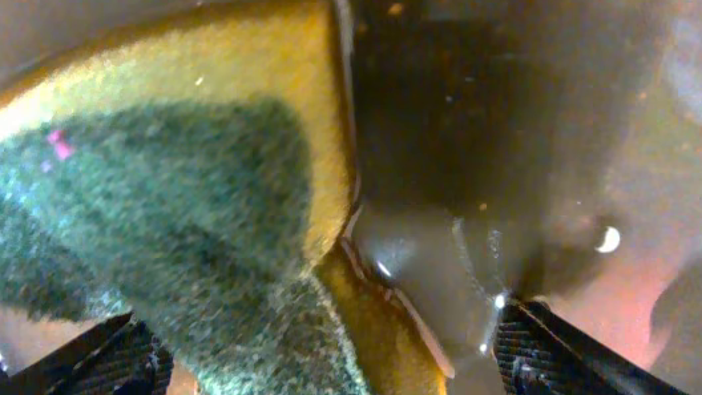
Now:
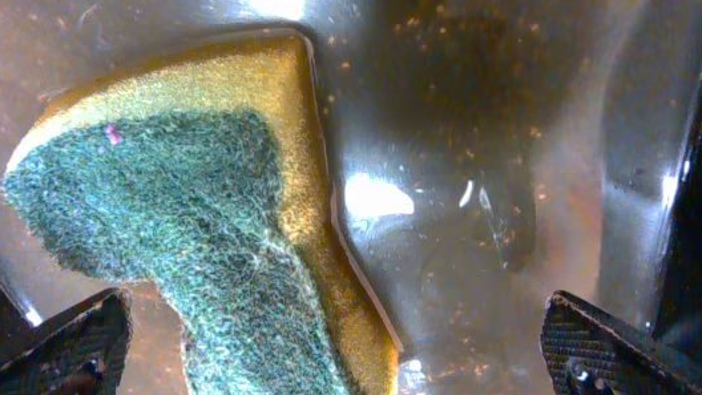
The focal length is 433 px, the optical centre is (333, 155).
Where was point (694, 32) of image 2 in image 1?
out of view
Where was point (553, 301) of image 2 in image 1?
on the gripper
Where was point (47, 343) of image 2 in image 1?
on the gripper
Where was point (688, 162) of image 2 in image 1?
out of view
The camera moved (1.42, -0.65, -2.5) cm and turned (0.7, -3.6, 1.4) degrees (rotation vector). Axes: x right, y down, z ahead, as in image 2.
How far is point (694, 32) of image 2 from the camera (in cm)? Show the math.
Same point in image 1: out of view, so can't triangulate
Depth: about 7.7 cm
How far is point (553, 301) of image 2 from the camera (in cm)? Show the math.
Same point in image 1: it moves with the camera, so can't triangulate
Depth: about 9.2 cm
